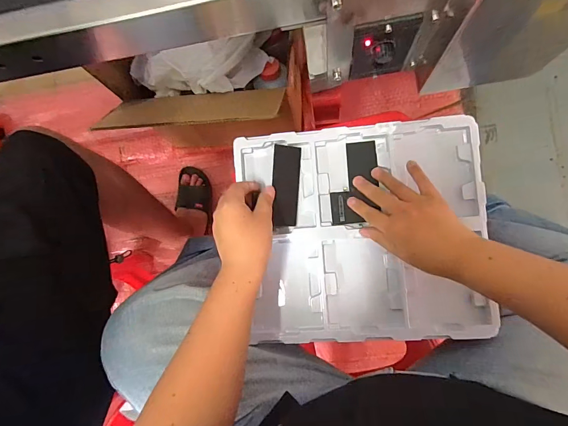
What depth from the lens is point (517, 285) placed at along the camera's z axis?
31.4 centimetres

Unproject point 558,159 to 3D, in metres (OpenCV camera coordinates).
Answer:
(0.743, -0.144, 0.919)

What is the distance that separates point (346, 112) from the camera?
0.973m

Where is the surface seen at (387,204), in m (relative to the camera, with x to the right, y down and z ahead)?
(0.124, -0.010, 0.406)

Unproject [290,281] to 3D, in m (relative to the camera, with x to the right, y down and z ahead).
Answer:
(0.009, 0.093, 0.462)

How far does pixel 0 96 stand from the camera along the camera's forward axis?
3.342 ft

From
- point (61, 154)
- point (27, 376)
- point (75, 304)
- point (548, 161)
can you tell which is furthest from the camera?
point (548, 161)

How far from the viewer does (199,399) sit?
295mm

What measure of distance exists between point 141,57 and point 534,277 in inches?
30.65

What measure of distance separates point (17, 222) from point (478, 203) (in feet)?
2.055

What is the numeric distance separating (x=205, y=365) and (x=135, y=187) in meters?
0.537

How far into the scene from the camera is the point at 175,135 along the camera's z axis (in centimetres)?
95.1

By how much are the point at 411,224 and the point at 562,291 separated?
14.0cm

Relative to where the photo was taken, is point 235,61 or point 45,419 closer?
point 45,419

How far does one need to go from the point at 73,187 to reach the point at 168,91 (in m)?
0.300

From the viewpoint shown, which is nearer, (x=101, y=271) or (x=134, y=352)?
(x=134, y=352)

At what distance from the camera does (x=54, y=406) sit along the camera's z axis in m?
0.437

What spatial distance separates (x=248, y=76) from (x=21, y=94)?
0.794 m

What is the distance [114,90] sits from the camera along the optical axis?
72.2 centimetres

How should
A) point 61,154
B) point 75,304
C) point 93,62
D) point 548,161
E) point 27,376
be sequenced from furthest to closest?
point 548,161 → point 93,62 → point 61,154 → point 75,304 → point 27,376

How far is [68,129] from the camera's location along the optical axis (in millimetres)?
1159

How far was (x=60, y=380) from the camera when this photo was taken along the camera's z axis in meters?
0.454

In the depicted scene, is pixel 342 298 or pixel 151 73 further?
pixel 151 73
